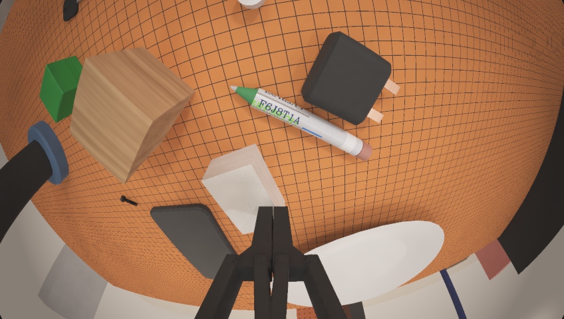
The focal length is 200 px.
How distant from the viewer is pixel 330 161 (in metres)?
0.152

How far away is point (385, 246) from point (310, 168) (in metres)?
0.167

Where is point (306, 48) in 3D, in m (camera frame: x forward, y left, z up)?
(0.108, -0.015, 0.068)

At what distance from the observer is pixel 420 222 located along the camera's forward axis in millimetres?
166

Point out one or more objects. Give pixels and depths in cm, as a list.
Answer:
- marker (304,121): 12.1 cm
- block (242,186): 12.9 cm
- bolt (125,199): 17.1 cm
- plug (348,80): 9.7 cm
- phone (195,235): 19.1 cm
- plate (374,260): 23.8 cm

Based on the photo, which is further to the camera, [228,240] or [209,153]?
[228,240]

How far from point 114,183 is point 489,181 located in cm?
48.2

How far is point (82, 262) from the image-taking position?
0.763 meters

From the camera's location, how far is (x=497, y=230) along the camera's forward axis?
275 mm

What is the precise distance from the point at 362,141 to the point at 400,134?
0.125 feet

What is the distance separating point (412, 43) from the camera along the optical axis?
0.101 meters

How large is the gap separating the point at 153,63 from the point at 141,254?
29.7 cm

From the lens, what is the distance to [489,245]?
0.589 metres

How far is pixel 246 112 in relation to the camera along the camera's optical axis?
130 millimetres

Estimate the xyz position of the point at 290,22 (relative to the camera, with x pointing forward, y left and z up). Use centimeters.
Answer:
(10.0, -0.5, 8.1)

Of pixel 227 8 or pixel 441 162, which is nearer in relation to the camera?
pixel 227 8

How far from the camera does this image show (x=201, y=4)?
0.090 metres

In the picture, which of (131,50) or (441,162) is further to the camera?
(441,162)
